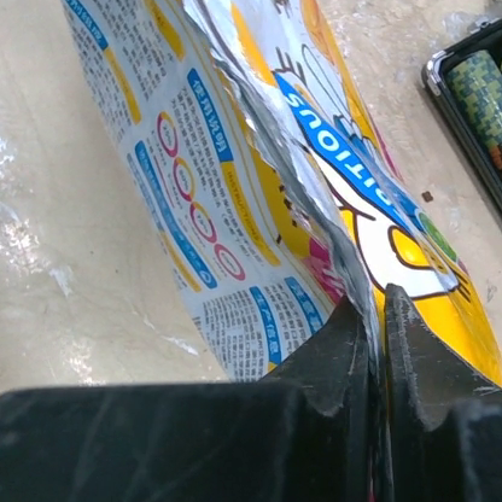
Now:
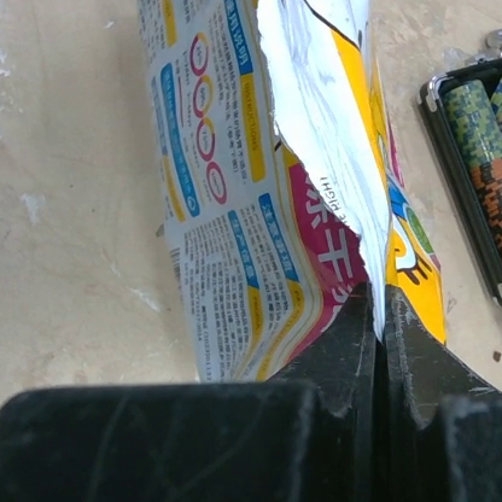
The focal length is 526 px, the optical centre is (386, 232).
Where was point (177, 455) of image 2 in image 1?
on the gripper
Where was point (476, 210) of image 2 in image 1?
[500, 193]
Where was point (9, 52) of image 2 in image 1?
[8, 137]
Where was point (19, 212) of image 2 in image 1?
[52, 287]
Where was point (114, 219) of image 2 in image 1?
[137, 275]
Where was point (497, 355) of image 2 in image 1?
out of view
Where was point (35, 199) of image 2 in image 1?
[63, 272]
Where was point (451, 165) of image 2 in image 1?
[467, 149]
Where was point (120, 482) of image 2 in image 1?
on the gripper
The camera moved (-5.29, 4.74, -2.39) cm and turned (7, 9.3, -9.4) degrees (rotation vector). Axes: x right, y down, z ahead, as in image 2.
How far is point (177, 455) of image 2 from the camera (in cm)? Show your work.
Match in image 1: it moves with the camera, so can't triangulate
Depth by eye ~ 3.1 cm
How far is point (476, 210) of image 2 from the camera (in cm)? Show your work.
Match in image 1: (500, 193)
Lens distortion: small
Corrected for the turn = (500, 193) rotated by (-7, -9.3, 9.4) degrees = (413, 269)
Disparity in x = 413 - 476 = -63 px
Pixels from centre = 413 - 386 = 27 px
Depth = (focal length * move right - pixels from centre * move ahead) / disparity = (526 * (-5.29) - 27 * (-2.39)) / (-63) = (-2782.54 - (-64.53)) / (-63) = -2718.01 / (-63) = 43.1 cm
